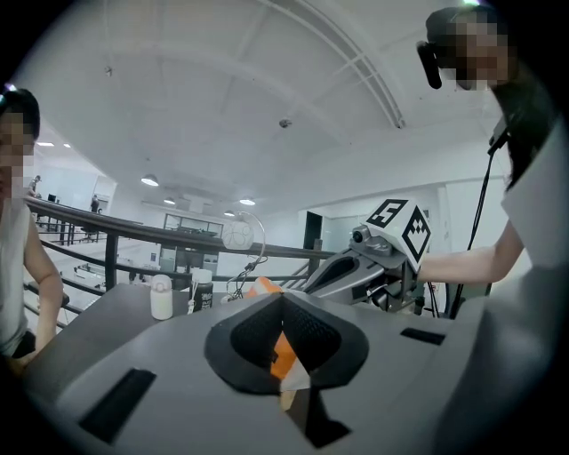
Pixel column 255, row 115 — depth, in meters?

2.332 m

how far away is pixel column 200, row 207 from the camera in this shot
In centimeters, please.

529.1 cm

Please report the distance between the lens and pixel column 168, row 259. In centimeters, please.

493.7 cm

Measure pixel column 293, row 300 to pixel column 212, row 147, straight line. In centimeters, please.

419.1 cm

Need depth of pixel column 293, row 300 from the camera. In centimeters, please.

8.6 cm

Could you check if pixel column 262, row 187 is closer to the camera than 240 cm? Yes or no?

no

